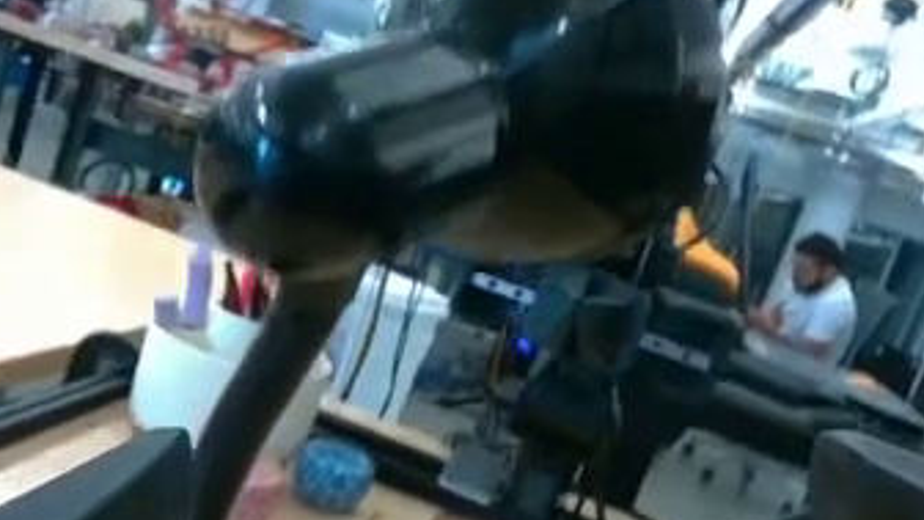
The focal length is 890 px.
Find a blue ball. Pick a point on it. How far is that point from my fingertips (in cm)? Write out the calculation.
Where the fingertips would meet: at (508, 469), depth ~ 11.0 cm
Blue ball: at (331, 471), depth ~ 72.1 cm
Ahead = object depth - fingertip depth = 72.1 - 11.0 = 61.1 cm
Right of the fingertips ~ -8.6 cm
Down from the fingertips ~ 10.9 cm
Straight-line distance = sqrt(ahead**2 + right**2 + down**2) = sqrt(61.1**2 + (-8.6)**2 + 10.9**2) = 62.7 cm
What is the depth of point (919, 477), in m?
0.089
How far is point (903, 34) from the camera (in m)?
4.829
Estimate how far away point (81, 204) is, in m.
1.634
